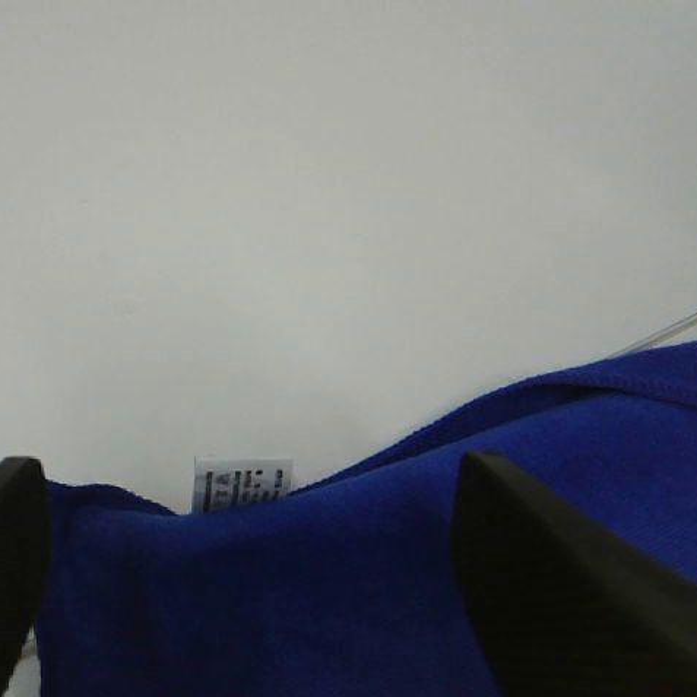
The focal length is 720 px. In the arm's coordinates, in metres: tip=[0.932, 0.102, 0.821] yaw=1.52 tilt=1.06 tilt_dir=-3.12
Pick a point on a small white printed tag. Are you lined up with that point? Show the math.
Small white printed tag: at (241, 484)
Where the gripper would land if lowered straight down: (279, 655)
Gap right in the image ≈ -0.010 m
Gap up in the image ≈ 0.047 m
Image right, in the arm's axes = (cos(yaw), sin(yaw)) = (cos(1.52), sin(1.52)) = (0.051, 0.999)
Image up, in the arm's axes = (-sin(yaw), cos(yaw)) = (-0.999, 0.051)
Move = gap right · image right + gap up · image up = -0.010 · (0.051, 0.999) + 0.047 · (-0.999, 0.051) = (-0.047, -0.008) m
Goal = tip + move = (0.932, 0.102) + (-0.047, -0.008) = (0.885, 0.094) m
Distance to move = √((-0.047)² + (-0.008)²) = 0.048 m
Lined up (within 0.02 m)? 0.048 ≥ 0.02, so no
